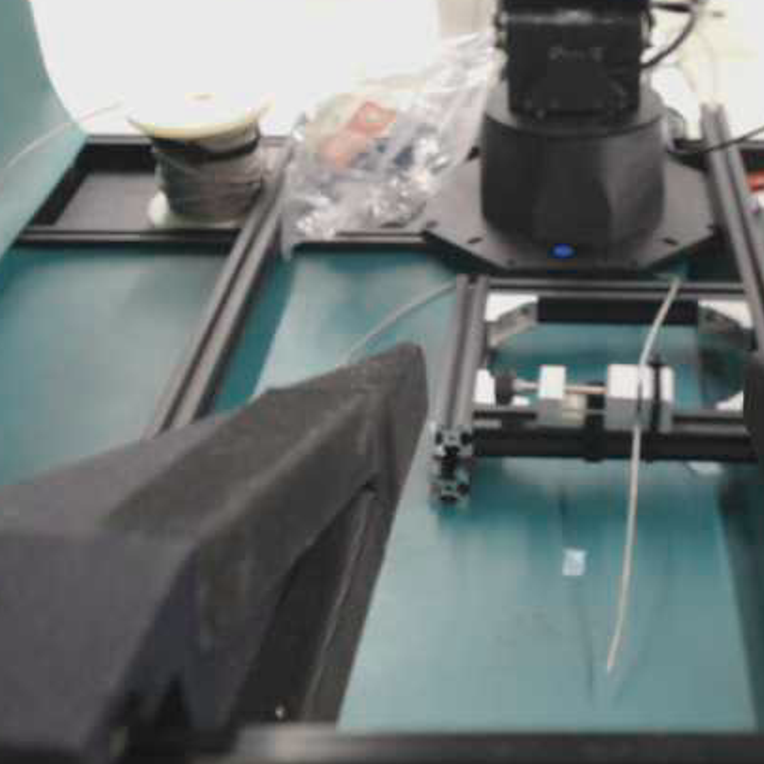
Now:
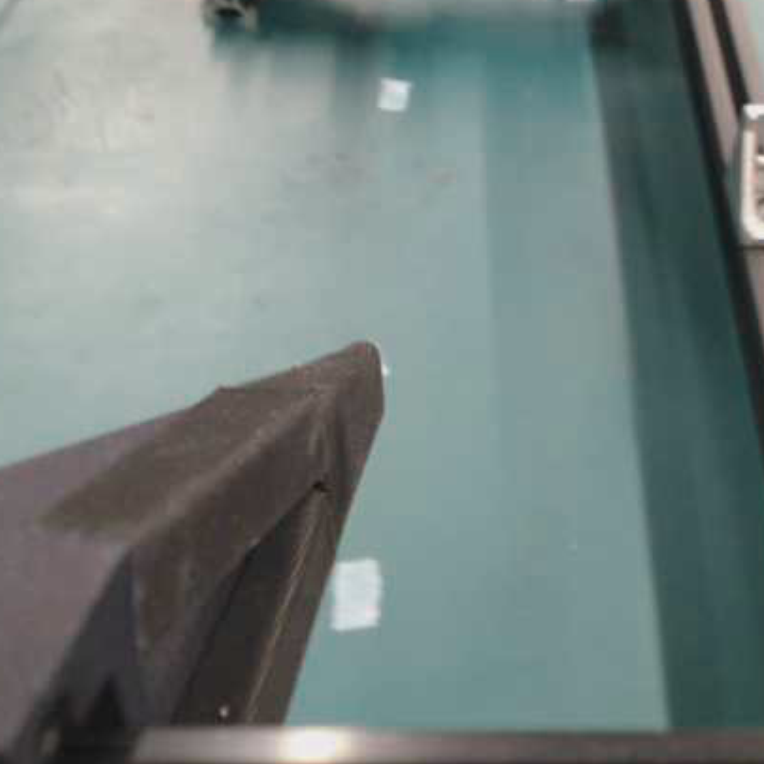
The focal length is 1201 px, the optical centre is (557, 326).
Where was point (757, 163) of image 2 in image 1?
out of view
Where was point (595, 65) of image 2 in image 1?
[724, 528]
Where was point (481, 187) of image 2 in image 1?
[641, 637]
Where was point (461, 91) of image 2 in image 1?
[622, 556]
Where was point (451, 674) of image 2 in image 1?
out of view
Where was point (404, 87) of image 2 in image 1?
[580, 556]
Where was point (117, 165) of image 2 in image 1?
[374, 625]
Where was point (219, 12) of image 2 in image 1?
[442, 498]
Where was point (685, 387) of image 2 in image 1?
out of view
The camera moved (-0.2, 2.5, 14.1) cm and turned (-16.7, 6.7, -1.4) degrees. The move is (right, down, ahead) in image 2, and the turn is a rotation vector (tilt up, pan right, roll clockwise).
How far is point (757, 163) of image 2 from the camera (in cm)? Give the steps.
Match in image 1: out of view, so can't triangulate
Depth ≈ 33.6 cm
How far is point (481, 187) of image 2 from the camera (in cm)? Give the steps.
Match in image 1: (641, 637)
Lens distortion: small
With the camera's turn undone = (641, 637) rotated by (16.7, -6.7, 1.4) degrees = (496, 280)
Disparity in y = 280 − 187 = 93 px
Pixels from centre = 280 − 326 = -46 px
Depth = (focal length × move down − pixels from centre × move ahead) ÷ disparity = (1201 × 2.5 − (-46) × 14.1) ÷ 93 = (3002.5 − (-648.6)) ÷ 93 = 3651.1 ÷ 93 = 39.3 cm
